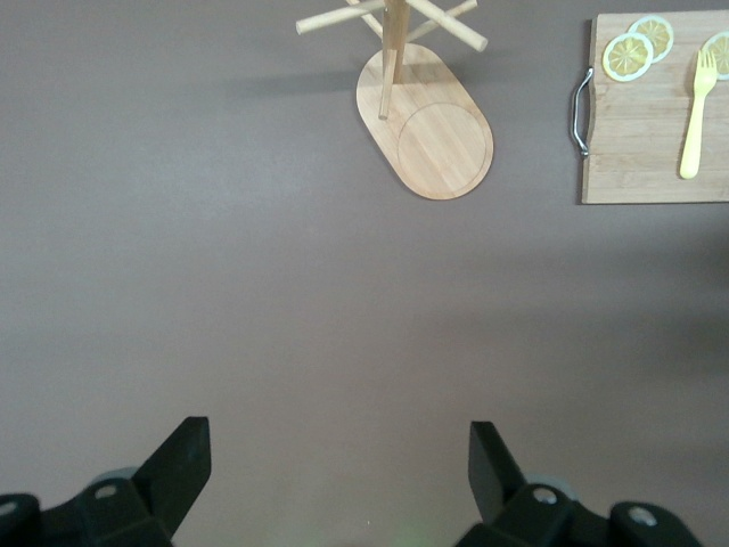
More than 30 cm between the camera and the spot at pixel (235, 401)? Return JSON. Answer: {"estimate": true}
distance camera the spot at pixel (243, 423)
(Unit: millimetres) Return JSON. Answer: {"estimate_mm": 670}
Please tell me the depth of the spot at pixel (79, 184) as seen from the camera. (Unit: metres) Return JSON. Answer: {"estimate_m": 0.621}
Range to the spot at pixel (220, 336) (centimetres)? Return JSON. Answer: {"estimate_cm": 65.0}
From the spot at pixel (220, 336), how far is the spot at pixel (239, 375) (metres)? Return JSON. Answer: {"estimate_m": 0.065}
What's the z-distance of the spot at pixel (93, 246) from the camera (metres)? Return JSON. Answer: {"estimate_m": 0.634}
